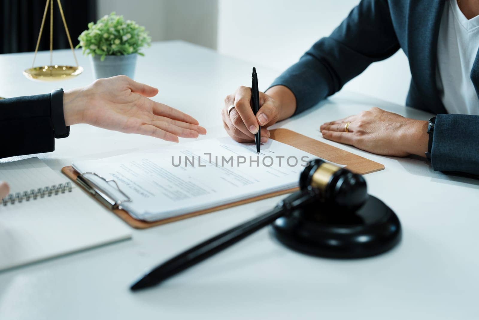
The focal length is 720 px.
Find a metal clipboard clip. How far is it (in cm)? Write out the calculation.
Pixel: (102, 190)
Edge pixels: (78, 174), (130, 201)
Span in the image = sqrt((130 - 78)**2 + (201 - 174)**2) = 59 px
Actual span ~ 6.0 cm
Depth = focal length * actual span / span in the image = 720 * 6.0 / 59 = 73.2 cm
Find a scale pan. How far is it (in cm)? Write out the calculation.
Pixel: (52, 73)
Edge pixels: (23, 74), (83, 71)
Span in the image = sqrt((83 - 23)**2 + (74 - 71)**2) = 60 px
Actual span ~ 8.9 cm
Depth = focal length * actual span / span in the image = 720 * 8.9 / 60 = 106.8 cm
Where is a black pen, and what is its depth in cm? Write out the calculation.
Pixel: (256, 106)
Edge pixels: (254, 67), (258, 153)
Span in the image = sqrt((258 - 254)**2 + (153 - 67)**2) = 86 px
Actual span ~ 10.7 cm
Depth = focal length * actual span / span in the image = 720 * 10.7 / 86 = 89.6 cm
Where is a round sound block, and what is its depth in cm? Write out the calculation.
Pixel: (340, 230)
Edge pixels: (273, 232), (400, 229)
Span in the image = sqrt((400 - 273)**2 + (232 - 229)**2) = 127 px
Actual span ~ 11.6 cm
Depth = focal length * actual span / span in the image = 720 * 11.6 / 127 = 65.8 cm
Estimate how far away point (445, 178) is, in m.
0.823
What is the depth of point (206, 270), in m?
0.638
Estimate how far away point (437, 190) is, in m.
0.790
